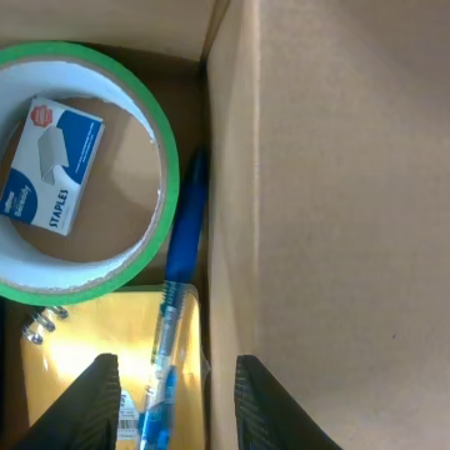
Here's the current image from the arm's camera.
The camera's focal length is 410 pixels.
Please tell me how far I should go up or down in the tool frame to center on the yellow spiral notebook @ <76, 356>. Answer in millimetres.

The gripper should go 55 mm down.

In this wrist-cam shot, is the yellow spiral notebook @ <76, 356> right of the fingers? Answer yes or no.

No

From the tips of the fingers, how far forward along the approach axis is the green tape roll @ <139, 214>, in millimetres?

Approximately 101 mm.

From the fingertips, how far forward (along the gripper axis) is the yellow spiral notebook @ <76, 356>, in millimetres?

Estimated 64 mm.

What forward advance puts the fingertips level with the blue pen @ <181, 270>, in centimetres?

Something like 7.4 cm.

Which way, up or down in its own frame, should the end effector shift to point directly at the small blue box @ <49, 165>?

Shift up.

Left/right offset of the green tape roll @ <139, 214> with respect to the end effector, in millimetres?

19 mm left.

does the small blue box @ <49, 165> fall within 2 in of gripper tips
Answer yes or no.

No

